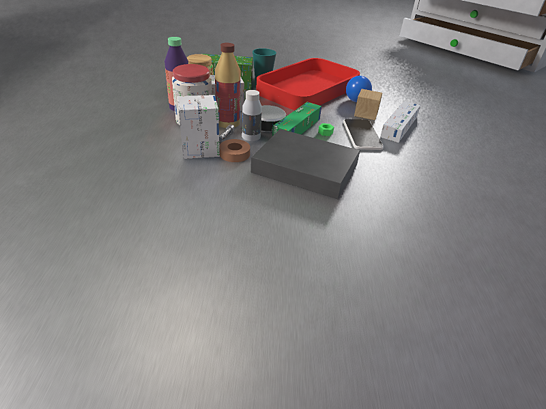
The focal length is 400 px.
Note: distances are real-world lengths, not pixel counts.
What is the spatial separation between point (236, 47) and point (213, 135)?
77.7 centimetres

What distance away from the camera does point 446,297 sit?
0.586 meters

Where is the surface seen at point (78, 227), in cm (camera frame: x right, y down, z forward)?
(-32.1, 3.8, 65.7)

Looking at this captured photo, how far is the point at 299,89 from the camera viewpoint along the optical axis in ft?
3.854

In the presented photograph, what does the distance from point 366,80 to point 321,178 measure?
0.472 metres

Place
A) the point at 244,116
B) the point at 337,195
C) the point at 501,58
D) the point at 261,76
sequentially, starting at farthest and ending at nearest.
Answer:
1. the point at 501,58
2. the point at 261,76
3. the point at 244,116
4. the point at 337,195

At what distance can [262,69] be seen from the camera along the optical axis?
1.179 metres

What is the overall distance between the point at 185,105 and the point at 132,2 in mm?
1464

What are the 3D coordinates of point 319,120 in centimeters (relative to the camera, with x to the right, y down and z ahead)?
(11.9, -21.7, 102.7)

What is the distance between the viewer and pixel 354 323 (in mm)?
541

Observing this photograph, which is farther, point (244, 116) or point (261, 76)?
point (261, 76)

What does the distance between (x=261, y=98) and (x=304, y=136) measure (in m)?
0.300

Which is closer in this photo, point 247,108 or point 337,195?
point 337,195

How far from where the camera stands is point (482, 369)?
0.498 m

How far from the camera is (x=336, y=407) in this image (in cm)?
45.0

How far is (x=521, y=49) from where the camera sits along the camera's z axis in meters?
1.359

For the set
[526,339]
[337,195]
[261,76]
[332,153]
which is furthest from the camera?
[261,76]

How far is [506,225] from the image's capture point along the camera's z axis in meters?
0.729

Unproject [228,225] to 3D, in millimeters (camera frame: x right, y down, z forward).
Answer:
(-76, 37, 682)

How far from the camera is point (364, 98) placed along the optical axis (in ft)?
3.353

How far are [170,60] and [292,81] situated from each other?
1.355ft

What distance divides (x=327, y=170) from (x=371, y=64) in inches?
31.59
